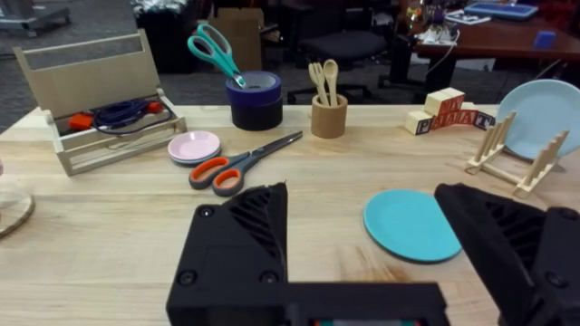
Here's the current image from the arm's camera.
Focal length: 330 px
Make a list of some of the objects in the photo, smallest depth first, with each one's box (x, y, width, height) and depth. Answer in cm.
- light blue plate: [364, 189, 97, 74]; 39.3 cm
- light blue plate: [497, 80, 83, 79]; 46.3 cm
- teal-handled scissors: [188, 131, 115, 66]; 46.7 cm
- wooden toolbox: [14, 30, 173, 146]; 52.0 cm
- pink plate: [168, 130, 52, 30]; 52.4 cm
- wooden cup: [311, 94, 37, 45]; 54.4 cm
- wooden letter block: [424, 91, 28, 25]; 55.2 cm
- wooden letter block: [404, 110, 28, 25]; 55.4 cm
- wooden spoon: [324, 59, 15, 48]; 55.7 cm
- wooden spoon: [308, 62, 21, 44]; 55.9 cm
- wooden letter block: [440, 88, 25, 23]; 56.4 cm
- blue tape roll: [226, 71, 56, 36]; 57.3 cm
- wooden letter block: [430, 114, 18, 16]; 57.6 cm
- wooden letter block: [473, 111, 23, 19]; 57.6 cm
- wooden letter block: [444, 111, 15, 16]; 58.6 cm
- wooden letter block: [456, 109, 22, 16]; 59.0 cm

